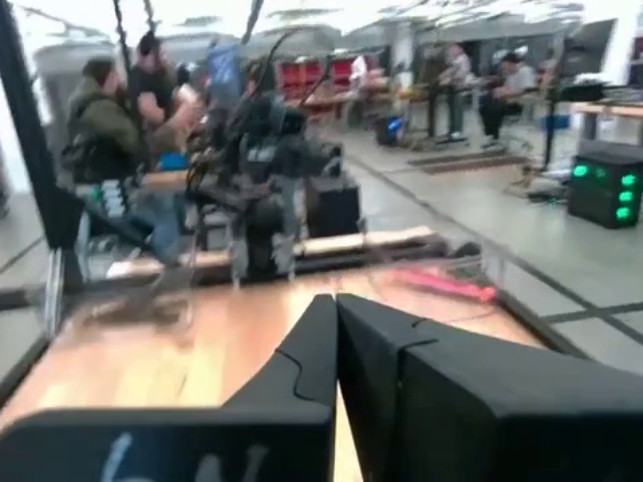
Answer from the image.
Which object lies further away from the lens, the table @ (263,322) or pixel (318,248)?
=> Pixel (318,248) is more distant.
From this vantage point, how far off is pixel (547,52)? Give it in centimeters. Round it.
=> Maybe 482 cm.
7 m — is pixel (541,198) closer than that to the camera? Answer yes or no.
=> yes
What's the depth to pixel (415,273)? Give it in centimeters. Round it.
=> About 82 cm.
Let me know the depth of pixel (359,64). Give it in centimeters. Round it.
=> The camera is 505 cm from pixel (359,64).
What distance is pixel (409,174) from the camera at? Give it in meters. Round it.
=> The camera is 5.06 m from pixel (409,174).
